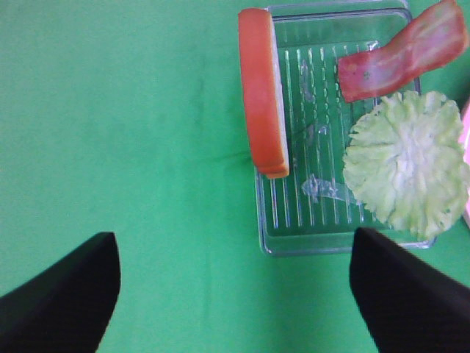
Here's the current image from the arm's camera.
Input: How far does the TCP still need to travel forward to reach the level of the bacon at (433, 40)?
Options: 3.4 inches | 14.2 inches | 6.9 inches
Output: 6.9 inches
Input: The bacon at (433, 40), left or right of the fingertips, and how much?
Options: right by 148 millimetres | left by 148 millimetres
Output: right by 148 millimetres
